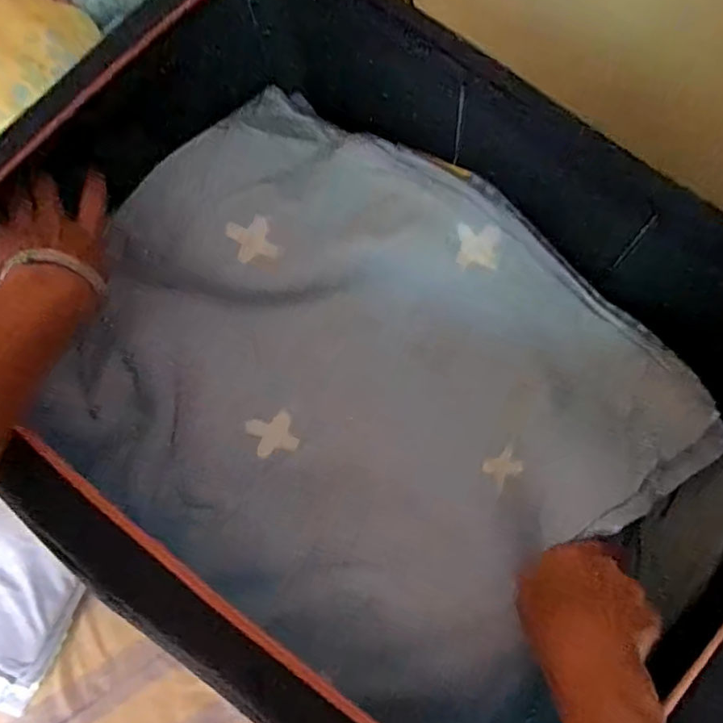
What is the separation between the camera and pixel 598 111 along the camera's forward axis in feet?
2.759

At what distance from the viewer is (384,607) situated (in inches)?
15.42

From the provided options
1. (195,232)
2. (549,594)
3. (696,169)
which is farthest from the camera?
(696,169)

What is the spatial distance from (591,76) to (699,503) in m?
0.664

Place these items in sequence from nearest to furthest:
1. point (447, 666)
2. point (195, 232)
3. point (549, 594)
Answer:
point (549, 594) → point (447, 666) → point (195, 232)

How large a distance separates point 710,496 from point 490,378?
0.210 metres

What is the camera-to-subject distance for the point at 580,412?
0.448 meters

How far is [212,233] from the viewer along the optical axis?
1.723ft

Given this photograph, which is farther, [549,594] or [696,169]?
[696,169]

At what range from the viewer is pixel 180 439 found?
18.36 inches

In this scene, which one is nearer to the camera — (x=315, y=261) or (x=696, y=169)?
(x=315, y=261)

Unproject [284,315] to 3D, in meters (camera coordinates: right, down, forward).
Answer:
(-0.069, -0.037, 0.506)

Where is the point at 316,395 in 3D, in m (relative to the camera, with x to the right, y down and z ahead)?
(-0.039, 0.035, 0.485)

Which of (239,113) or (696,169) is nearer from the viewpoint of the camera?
(239,113)

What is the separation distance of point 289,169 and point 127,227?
6.12 inches

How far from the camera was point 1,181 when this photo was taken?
395 mm

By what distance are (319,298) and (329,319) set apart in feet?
0.071

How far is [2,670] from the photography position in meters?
0.582

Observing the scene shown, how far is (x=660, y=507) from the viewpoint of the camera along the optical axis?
0.443 m

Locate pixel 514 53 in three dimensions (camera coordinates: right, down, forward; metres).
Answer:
(0.234, -0.454, 0.880)

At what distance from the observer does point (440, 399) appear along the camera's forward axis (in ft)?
1.602

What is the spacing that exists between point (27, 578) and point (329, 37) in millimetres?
657

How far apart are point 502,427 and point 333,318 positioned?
181mm
